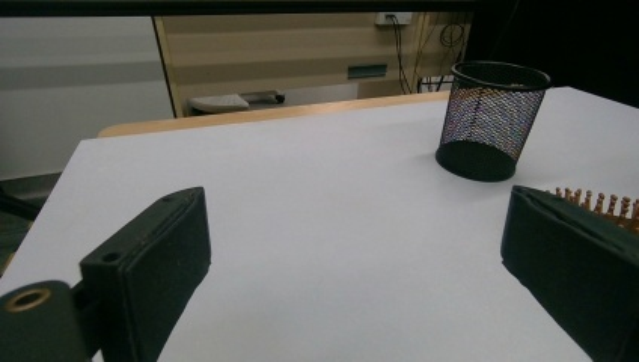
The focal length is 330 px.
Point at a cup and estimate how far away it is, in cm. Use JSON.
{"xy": [498, 91], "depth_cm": 28.2}
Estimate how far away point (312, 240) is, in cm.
25.3
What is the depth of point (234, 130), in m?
0.420
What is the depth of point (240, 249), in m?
0.242
